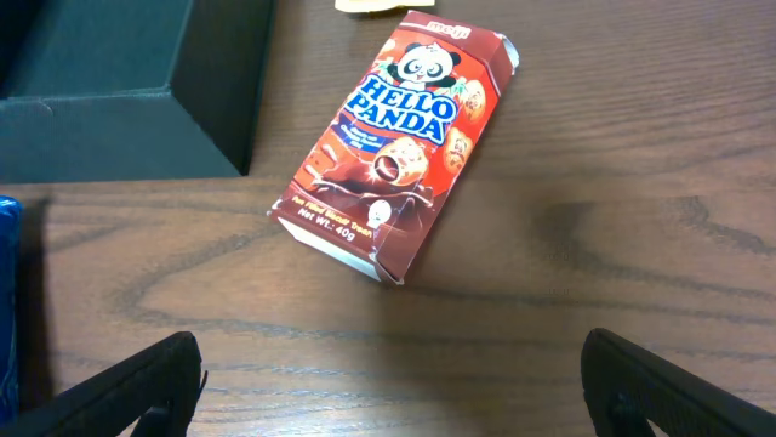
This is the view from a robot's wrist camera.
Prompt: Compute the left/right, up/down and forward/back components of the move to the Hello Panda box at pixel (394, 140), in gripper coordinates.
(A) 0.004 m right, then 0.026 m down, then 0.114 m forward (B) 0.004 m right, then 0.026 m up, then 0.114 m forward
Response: (B)

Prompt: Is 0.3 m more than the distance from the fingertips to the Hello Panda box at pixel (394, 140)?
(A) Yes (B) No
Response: (A)

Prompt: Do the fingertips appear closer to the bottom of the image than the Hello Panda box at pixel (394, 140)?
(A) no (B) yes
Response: (B)

